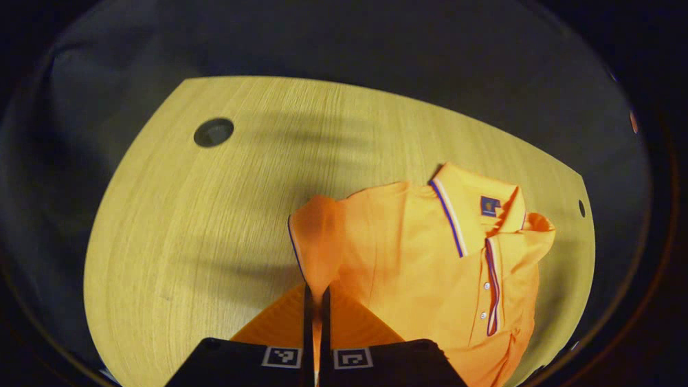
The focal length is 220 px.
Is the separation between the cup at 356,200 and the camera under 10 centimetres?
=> Cup not found.
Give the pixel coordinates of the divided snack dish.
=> Not found.
Where in the image do you see the table, and how far from the camera (in centimetres)?
=> 188,219, 19.4 centimetres
Say which is more distant from the camera: the spot at pixel 436,141 or the spot at pixel 502,247.
=> spot at pixel 436,141
